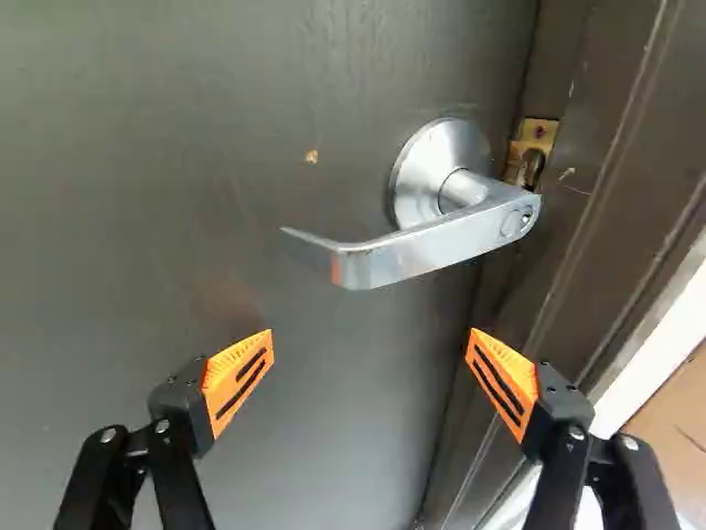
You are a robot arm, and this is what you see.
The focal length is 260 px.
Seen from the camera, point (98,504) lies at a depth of 7.8 cm.
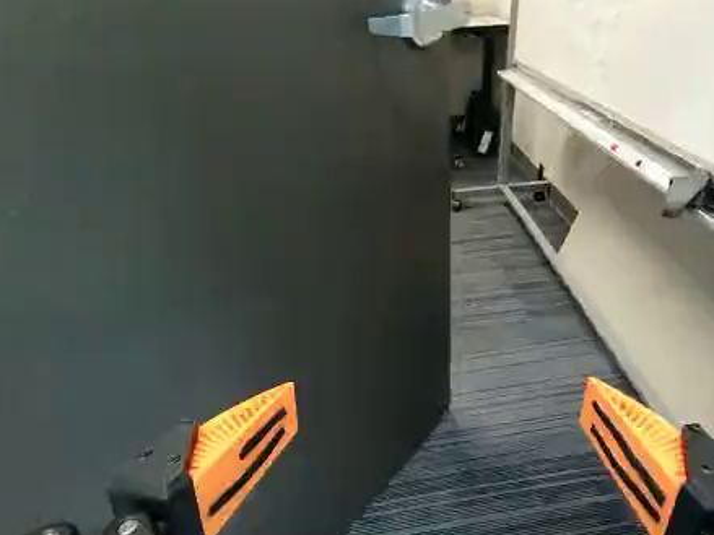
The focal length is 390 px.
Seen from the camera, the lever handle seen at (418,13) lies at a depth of 49.0 cm.
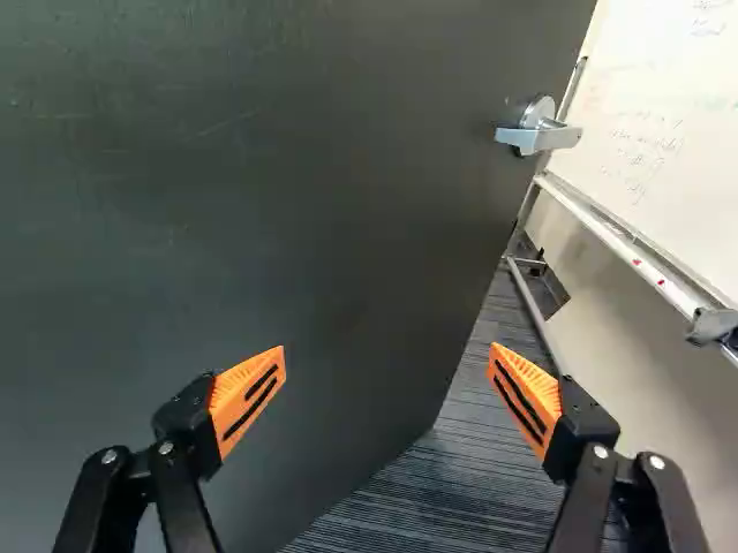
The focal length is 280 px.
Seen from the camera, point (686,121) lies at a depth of 74.8 cm.
